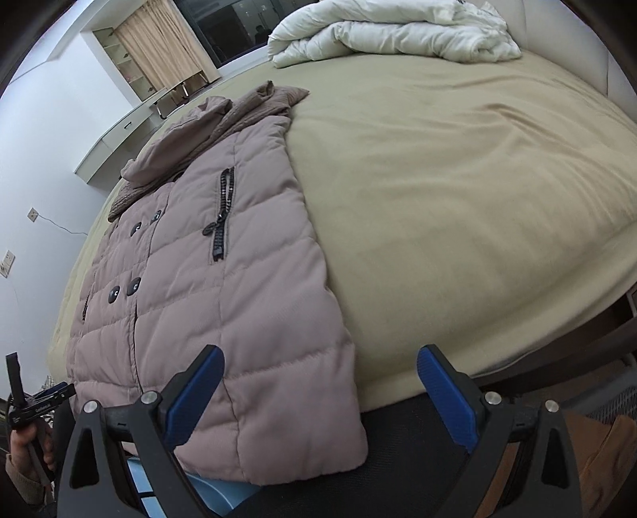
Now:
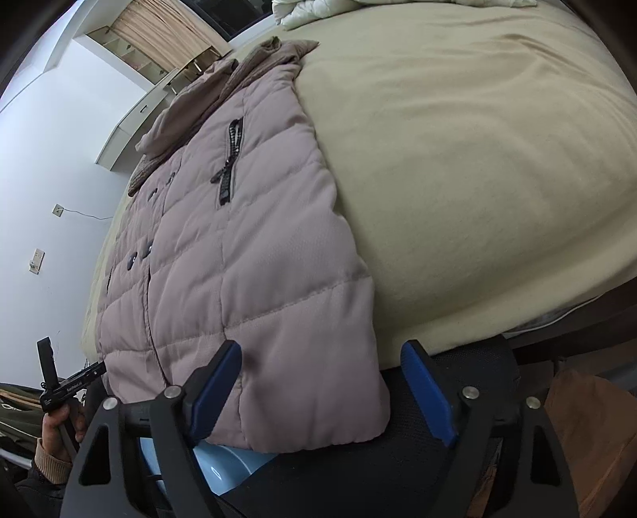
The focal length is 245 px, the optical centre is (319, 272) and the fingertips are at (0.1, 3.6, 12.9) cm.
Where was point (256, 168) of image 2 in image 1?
[251, 232]
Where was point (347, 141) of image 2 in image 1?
[336, 216]
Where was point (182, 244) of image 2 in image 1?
[175, 293]
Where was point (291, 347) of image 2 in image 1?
[289, 398]
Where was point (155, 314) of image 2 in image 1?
[144, 355]
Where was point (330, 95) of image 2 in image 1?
[320, 161]
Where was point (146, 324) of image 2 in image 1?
[132, 363]
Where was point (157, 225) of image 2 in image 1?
[144, 264]
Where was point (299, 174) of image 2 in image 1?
[294, 247]
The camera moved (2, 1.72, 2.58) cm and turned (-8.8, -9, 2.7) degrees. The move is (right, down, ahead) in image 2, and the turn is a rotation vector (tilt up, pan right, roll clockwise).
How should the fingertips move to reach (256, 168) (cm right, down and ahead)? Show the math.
Same point in image 1: (251, 232)
Lens distortion: too large to triangulate
Depth by eye ≈ 17.1 cm
Right of the camera ≈ -4.9 cm
Down from the camera ≈ -7.9 cm
From the fingertips = (right, down, depth) - fingertips = (-4.9, -7.9, 17.1) - (0.1, 3.6, 12.9) = (-5.0, -11.5, 4.2) cm
Is that point where the fingertips would close? no
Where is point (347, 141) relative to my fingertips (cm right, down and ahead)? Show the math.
Same point in image 1: (336, 216)
Lens distortion: too large to triangulate
Depth by eye ≈ 15.0 cm
Right of the camera ≈ 1.9 cm
Down from the camera ≈ -8.9 cm
From the fingertips = (right, down, depth) - fingertips = (1.9, -8.9, 15.0) - (0.1, 3.6, 12.9) = (1.8, -12.5, 2.1) cm
Is that point where the fingertips would close? no
